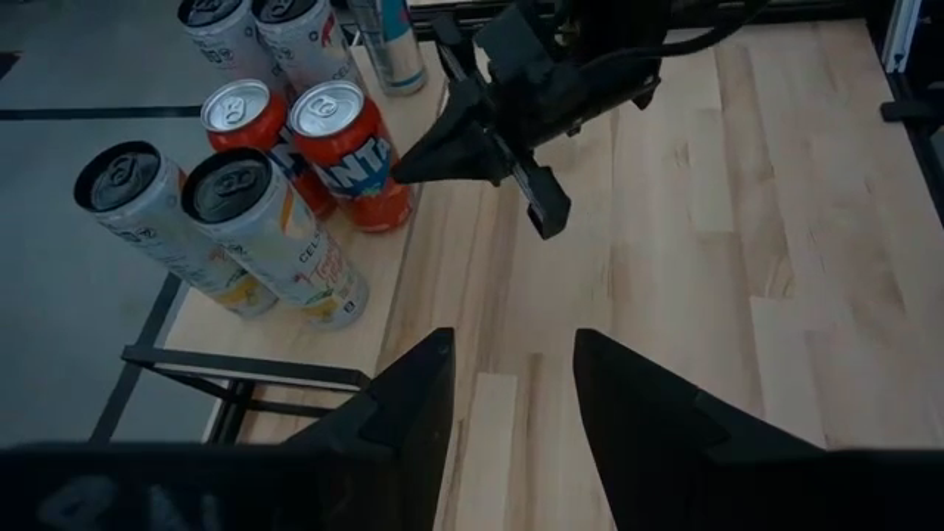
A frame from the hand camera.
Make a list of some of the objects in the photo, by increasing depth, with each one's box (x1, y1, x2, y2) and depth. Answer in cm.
- white beverage can: [181, 148, 369, 330], 26.2 cm
- white beverage can: [74, 142, 276, 317], 28.1 cm
- white beverage can: [252, 0, 363, 94], 35.3 cm
- white beverage can: [177, 0, 296, 102], 36.1 cm
- black metal shelf frame: [0, 0, 944, 444], 50.4 cm

